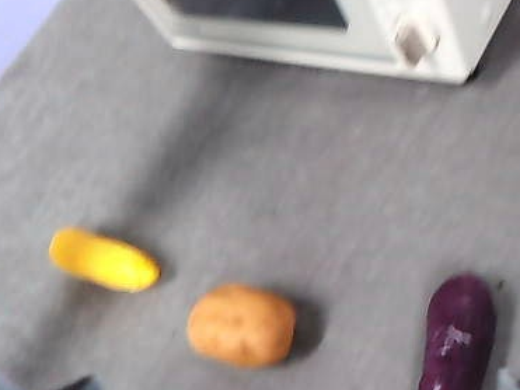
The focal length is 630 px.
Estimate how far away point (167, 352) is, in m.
0.547
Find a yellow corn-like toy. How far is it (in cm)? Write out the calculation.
Position in the image: (101, 260)
Opposite edges: (96, 282), (112, 239)
Apparent span = √((112 - 96)² + (282 - 239)²) = 46 px
True span ≈ 4.3 cm
Distance from the camera = focal length · true span / apparent span = 630 · 4.3 / 46 = 58.9 cm
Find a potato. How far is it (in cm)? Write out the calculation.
Position in the image: (241, 326)
Opposite edges: (191, 312), (292, 339)
Apparent span = √((292 - 191)² + (339 - 312)²) = 105 px
True span ≈ 8.2 cm
Distance from the camera = focal length · true span / apparent span = 630 · 8.2 / 105 = 49.2 cm
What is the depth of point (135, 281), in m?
0.567
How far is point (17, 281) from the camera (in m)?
0.670
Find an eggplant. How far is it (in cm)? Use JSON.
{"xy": [461, 309], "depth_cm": 41.3}
